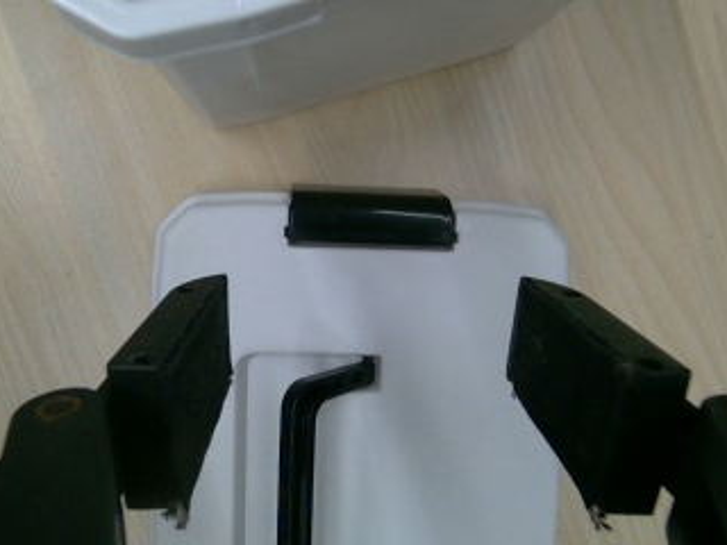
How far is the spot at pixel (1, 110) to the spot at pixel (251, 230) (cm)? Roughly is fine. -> 13 cm
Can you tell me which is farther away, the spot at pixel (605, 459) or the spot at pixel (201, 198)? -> The spot at pixel (201, 198)
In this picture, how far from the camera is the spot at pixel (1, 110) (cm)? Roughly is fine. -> 20 cm
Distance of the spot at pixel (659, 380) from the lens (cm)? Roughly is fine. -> 7 cm
